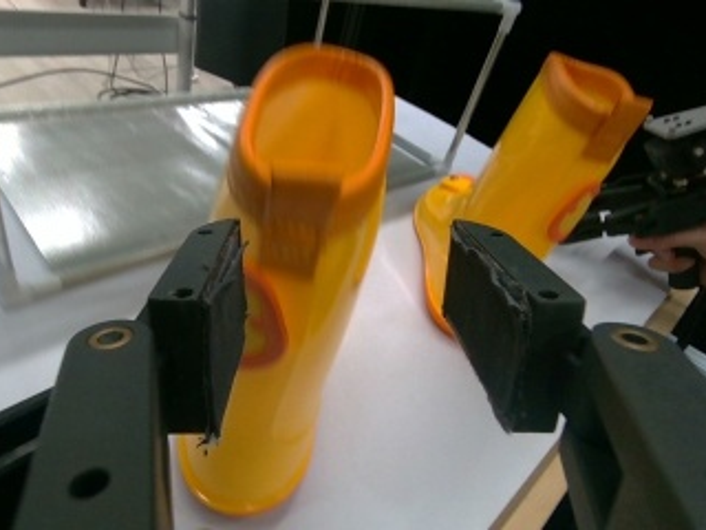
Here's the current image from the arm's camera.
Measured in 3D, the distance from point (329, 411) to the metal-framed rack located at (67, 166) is 31.6 cm.
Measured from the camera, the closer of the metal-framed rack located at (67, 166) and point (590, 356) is point (590, 356).
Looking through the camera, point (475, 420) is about 31.3 cm away.
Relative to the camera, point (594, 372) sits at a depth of 7.0 cm.
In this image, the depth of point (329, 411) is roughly 28.6 cm.
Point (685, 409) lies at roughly 6.0 cm from the camera.
